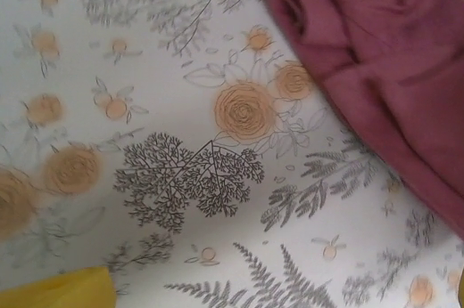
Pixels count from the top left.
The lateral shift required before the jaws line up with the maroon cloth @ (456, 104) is 4.7 in right.
